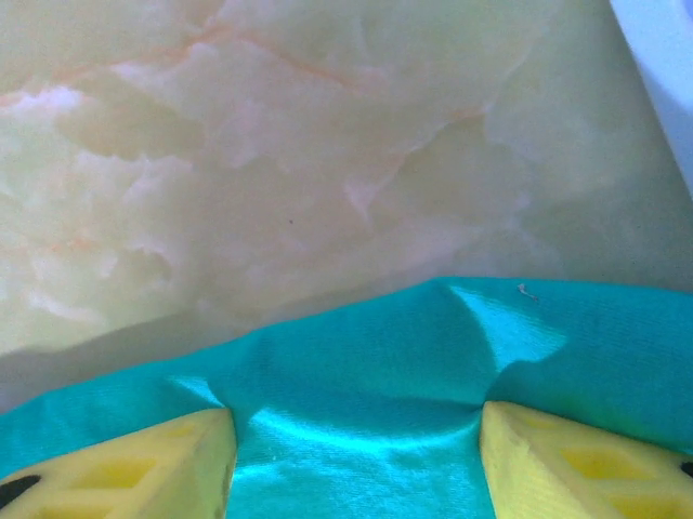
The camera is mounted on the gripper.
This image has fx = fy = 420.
[request] How far does the cloth at 357,434 lie from the point of view of this shot in cm? Digits only.
[reply] 8.9
